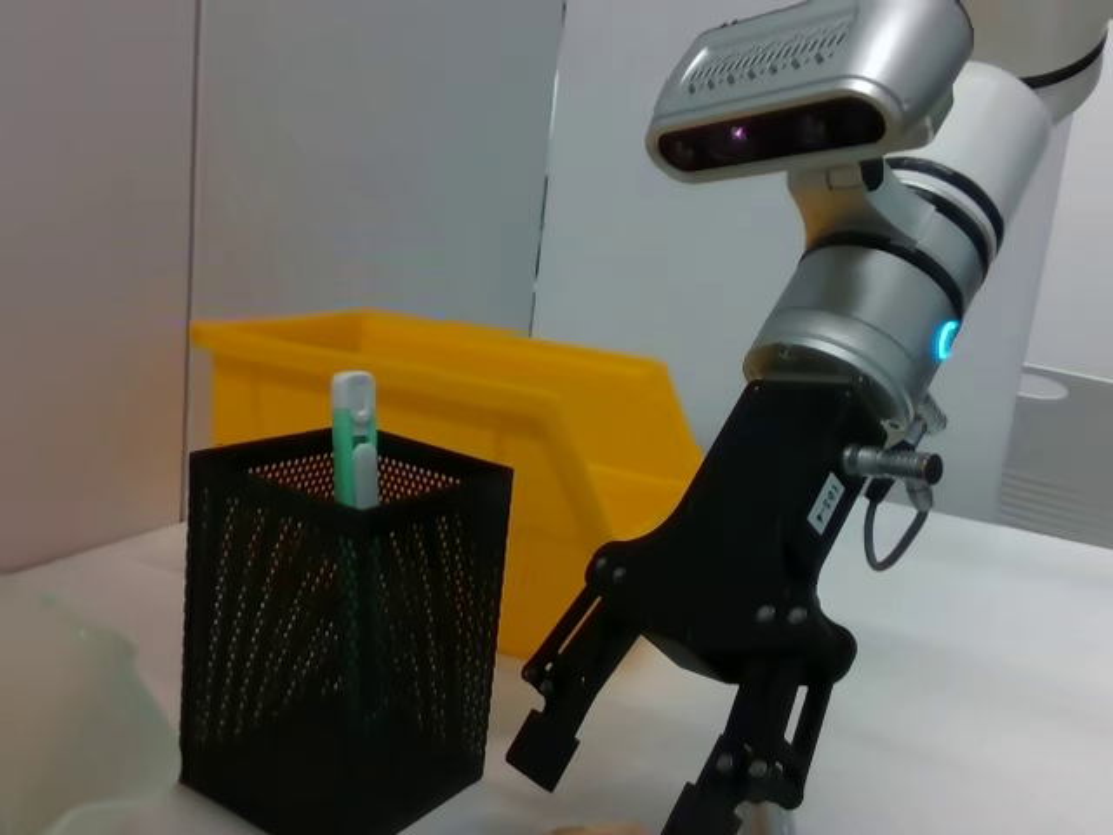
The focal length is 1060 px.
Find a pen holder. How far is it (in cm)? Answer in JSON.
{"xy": [341, 625], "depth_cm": 29.7}
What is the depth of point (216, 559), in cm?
31.8
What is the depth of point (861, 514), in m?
0.75
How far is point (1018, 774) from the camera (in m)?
0.41
